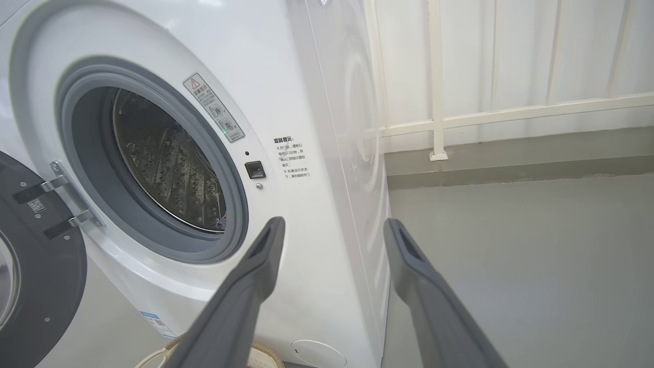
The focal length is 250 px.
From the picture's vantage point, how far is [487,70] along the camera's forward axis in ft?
2.80

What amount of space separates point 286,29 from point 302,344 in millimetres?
487

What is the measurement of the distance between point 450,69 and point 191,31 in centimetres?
90.6

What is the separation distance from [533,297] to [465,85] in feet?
2.32

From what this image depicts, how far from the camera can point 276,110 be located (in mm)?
241

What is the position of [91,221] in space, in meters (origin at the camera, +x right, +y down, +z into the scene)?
(-0.452, 0.073, 0.463)

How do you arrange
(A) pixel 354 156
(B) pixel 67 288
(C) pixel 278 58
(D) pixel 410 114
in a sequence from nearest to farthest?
(C) pixel 278 58, (A) pixel 354 156, (B) pixel 67 288, (D) pixel 410 114

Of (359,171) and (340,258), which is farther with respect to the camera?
(359,171)

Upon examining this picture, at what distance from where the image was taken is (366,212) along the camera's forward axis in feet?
1.39

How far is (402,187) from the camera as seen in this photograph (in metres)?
1.01

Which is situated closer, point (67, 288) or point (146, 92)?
point (146, 92)

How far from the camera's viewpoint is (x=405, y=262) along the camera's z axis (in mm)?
75

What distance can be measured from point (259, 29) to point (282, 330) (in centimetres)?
46.2

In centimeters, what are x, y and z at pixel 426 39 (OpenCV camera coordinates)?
(34.1, -49.5, 84.3)

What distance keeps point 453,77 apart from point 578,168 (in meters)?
0.52

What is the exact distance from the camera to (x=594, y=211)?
0.68 metres

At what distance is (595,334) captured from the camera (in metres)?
0.43

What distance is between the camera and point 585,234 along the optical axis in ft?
2.05

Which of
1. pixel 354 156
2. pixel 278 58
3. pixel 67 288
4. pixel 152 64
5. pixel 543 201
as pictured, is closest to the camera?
pixel 278 58

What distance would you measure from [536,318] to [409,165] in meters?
0.64

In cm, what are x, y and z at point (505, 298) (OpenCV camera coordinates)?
(39.6, 25.5, 54.2)

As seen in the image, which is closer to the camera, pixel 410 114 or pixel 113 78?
pixel 113 78

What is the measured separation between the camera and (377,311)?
0.47 m
